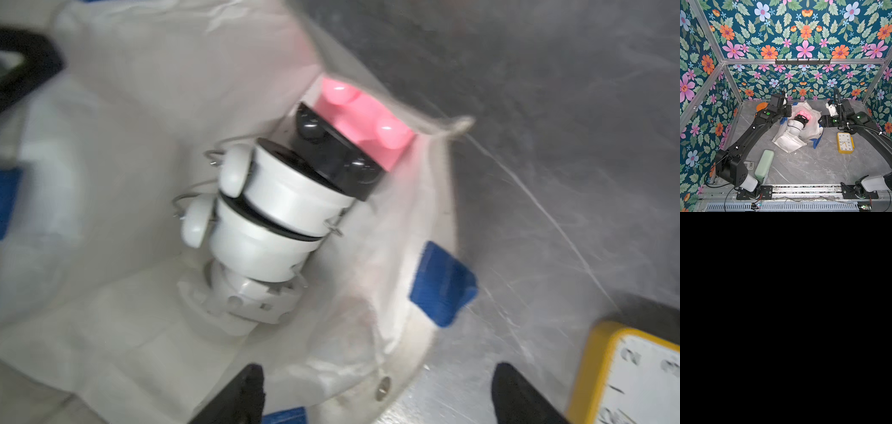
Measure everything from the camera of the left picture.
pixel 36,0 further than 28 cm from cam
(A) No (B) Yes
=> (A) No
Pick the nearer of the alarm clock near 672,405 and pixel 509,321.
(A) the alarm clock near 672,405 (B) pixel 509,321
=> (A) the alarm clock near 672,405
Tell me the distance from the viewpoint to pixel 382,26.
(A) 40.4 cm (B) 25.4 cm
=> (A) 40.4 cm
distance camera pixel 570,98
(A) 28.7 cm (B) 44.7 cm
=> (A) 28.7 cm
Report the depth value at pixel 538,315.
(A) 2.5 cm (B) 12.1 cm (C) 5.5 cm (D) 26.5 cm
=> (D) 26.5 cm
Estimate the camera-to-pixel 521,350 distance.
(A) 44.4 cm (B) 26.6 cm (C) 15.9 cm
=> (B) 26.6 cm
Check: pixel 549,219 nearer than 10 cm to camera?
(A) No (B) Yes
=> (A) No
